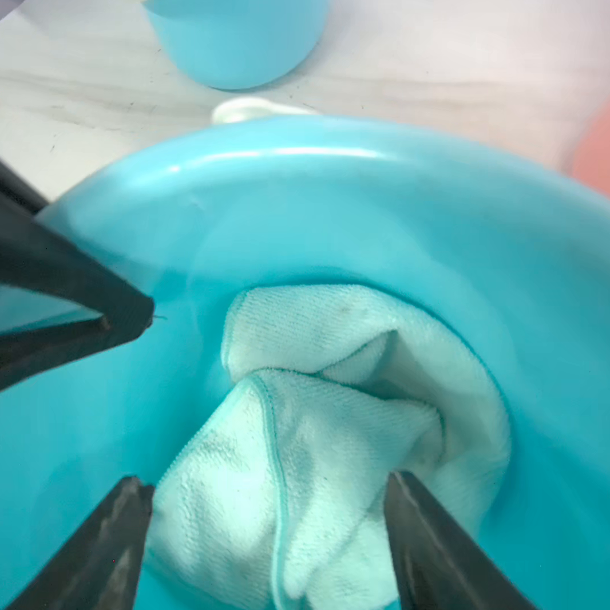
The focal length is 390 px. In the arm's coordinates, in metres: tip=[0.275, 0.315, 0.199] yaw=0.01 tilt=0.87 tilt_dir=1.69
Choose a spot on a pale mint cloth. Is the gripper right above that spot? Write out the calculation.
Pale mint cloth: at (319, 434)
Spot straight below the gripper: (287, 476)
Offset right in the picture ≈ 0.016 m
Offset up in the picture ≈ 0.018 m
Picture right, in the arm's axes = (cos(yaw), sin(yaw)) = (cos(0.01), sin(0.01)) = (1.000, 0.010)
Picture up, in the arm's axes = (-sin(yaw), cos(yaw)) = (-0.010, 1.000)
Move = offset right · picture right + offset up · picture up = 0.016 · (1.000, 0.010) + 0.018 · (-0.010, 1.000) = (0.016, 0.018) m
Goal = tip + move = (0.275, 0.315) + (0.016, 0.018) = (0.291, 0.333) m
Length of the move = √(0.016² + 0.018²) = 0.024 m
Lined up (within 0.02 m)? 0.024 ≥ 0.02, so no
